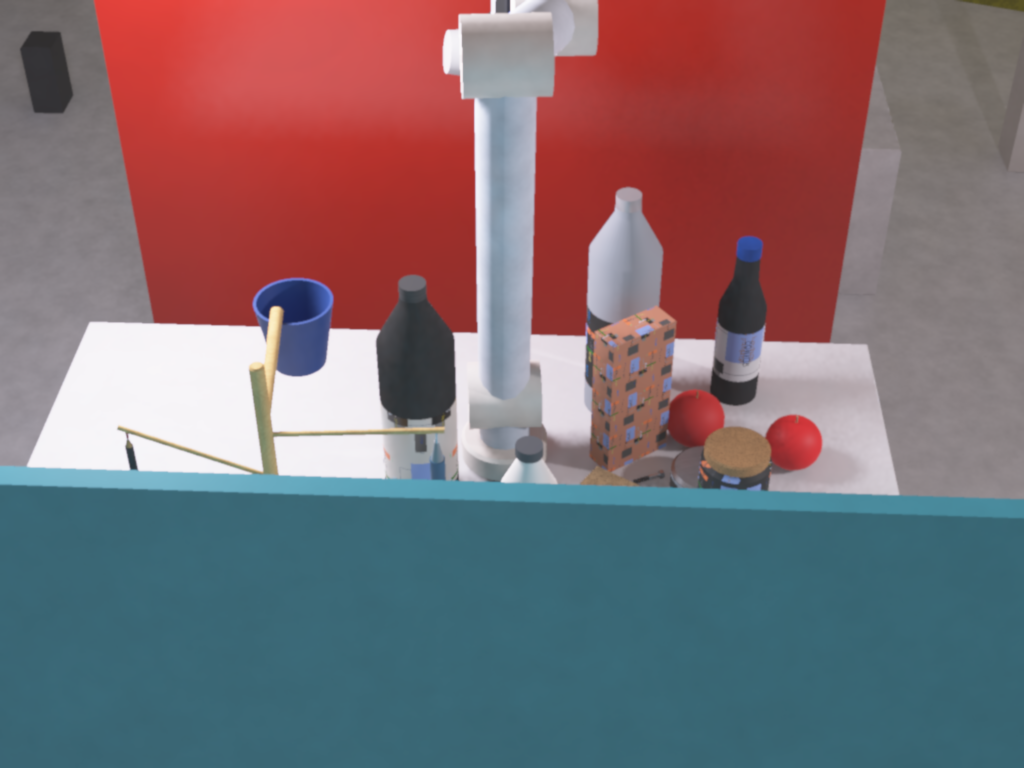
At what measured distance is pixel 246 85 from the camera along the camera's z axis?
2194mm

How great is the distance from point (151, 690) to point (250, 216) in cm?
118.8

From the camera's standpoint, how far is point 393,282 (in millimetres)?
2400

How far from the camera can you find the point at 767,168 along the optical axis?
7.341ft

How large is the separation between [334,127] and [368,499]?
3.984 feet

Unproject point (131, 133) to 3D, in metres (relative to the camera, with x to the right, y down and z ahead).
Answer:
(-0.560, -0.368, 2.253)

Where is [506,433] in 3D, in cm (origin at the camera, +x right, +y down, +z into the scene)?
(-0.7, 5.9, 183.6)

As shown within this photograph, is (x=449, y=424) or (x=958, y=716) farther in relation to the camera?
(x=449, y=424)

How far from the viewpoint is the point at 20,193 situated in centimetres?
395.4

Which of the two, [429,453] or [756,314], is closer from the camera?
[429,453]

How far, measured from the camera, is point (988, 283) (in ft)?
11.939

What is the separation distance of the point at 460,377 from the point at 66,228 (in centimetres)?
212.5

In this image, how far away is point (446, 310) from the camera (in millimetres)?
2429

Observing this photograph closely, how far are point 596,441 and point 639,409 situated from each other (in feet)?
0.227

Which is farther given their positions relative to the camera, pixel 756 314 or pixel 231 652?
pixel 756 314

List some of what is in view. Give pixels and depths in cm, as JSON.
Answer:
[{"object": "box", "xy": [631, 388], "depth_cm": 180.6}]

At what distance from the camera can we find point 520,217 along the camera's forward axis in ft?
5.219

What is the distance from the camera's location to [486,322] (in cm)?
171.2
